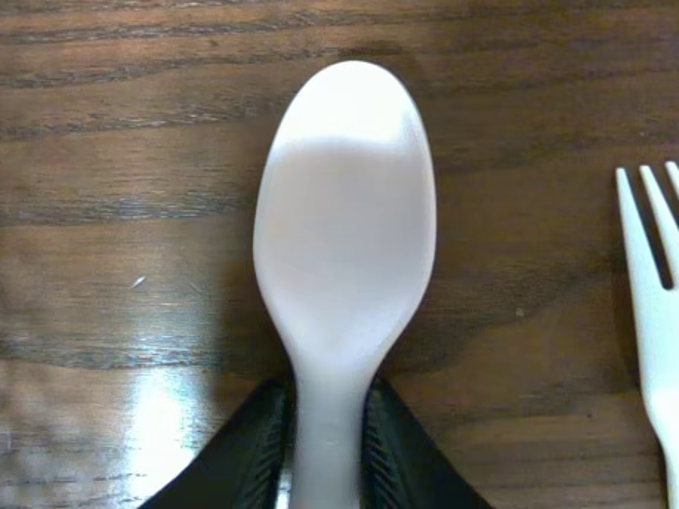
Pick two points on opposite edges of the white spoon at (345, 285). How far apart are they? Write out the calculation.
Actual size ≈ 3.0 cm
Edges: (259, 285), (426, 285)
Size in the image = 426 - 259 = 167 px
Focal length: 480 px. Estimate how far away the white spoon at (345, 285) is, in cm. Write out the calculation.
Depth = focal length · actual size / size in the image = 480 · 3.0 / 167 = 8.6 cm
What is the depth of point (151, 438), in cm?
9.9
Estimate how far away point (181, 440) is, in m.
0.10
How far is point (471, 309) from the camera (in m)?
0.10
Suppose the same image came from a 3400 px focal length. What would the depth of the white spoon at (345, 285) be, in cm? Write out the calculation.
Depth = focal length · actual size / size in the image = 3400 · 3.0 / 167 = 61.1 cm
